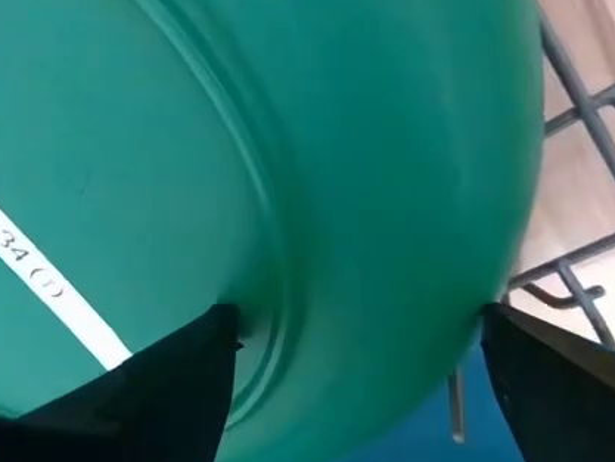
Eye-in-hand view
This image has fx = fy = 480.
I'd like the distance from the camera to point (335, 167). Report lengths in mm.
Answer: 80 mm.
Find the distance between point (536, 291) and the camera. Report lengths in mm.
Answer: About 197 mm.
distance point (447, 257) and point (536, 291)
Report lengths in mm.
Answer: Straight line: 127 mm.
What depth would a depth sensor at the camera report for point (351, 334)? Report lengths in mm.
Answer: About 100 mm from the camera.
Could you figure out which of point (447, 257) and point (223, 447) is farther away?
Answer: Point (223, 447).
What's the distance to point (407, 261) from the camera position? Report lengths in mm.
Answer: Approximately 91 mm.
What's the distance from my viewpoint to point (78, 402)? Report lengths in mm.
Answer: Around 62 mm.
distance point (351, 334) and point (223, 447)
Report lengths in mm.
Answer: Best guess: 56 mm.
